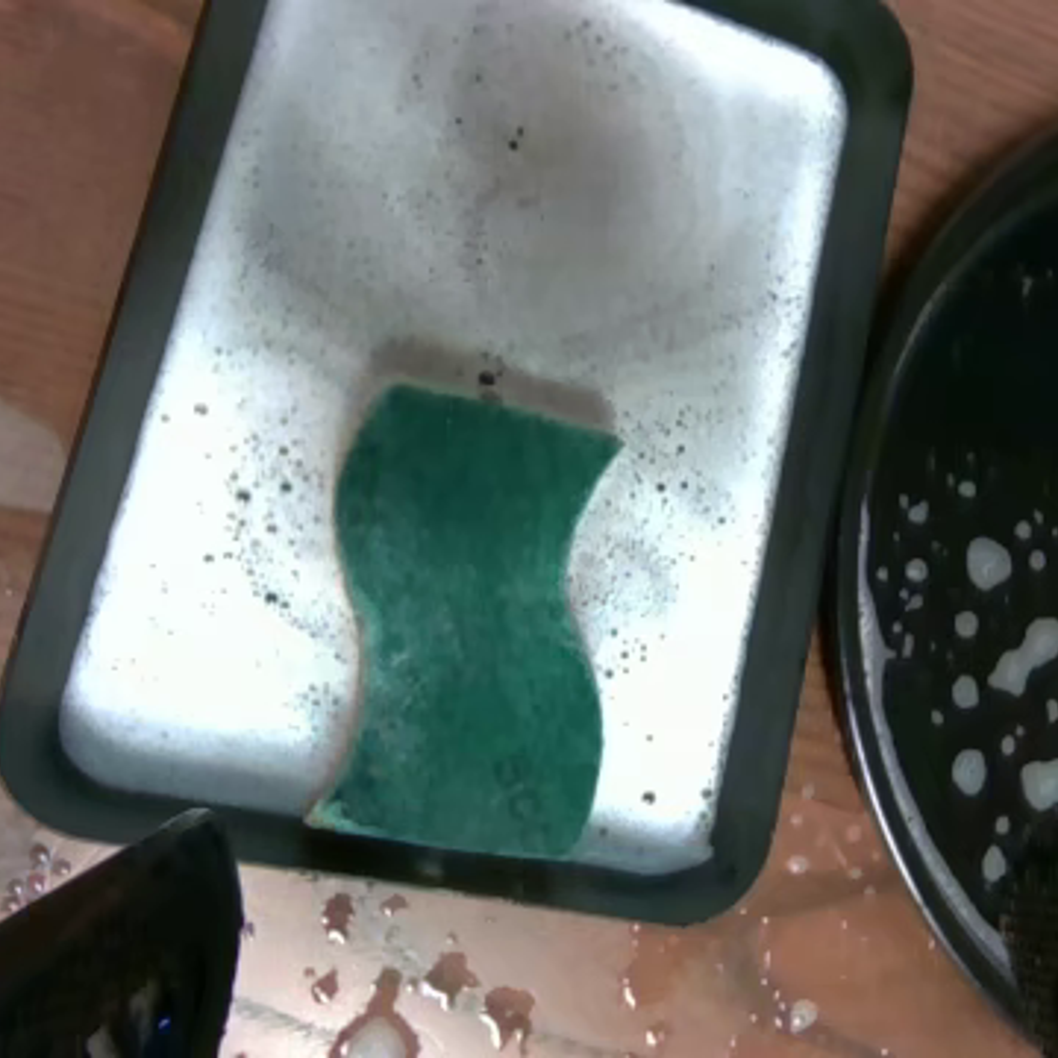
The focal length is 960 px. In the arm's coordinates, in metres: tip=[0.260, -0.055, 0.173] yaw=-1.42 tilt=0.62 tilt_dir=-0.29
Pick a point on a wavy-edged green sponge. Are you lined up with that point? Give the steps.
Wavy-edged green sponge: pixel (465, 633)
Going straight down, the gripper lands at: (444, 720)
Offset right in the image ≈ 0.005 m
Offset up in the image ≈ 0.021 m
Image right, in the arm's axes = (cos(yaw), sin(yaw)) = (cos(-1.42), sin(-1.42)) = (0.150, -0.989)
Image up, in the arm's axes = (-sin(yaw), cos(yaw)) = (0.989, 0.150)
Move = offset right × image right + offset up × image up = 0.005 × (0.150, -0.989) + 0.021 × (0.989, 0.150) = (0.022, -0.002) m
Goal = tip + move = (0.260, -0.055) + (0.022, -0.002) = (0.282, -0.057) m
Length of the move = √(0.022² + (-0.002)²) = 0.022 m
Lined up (within 0.02 m)? 0.022 ≥ 0.02, so no
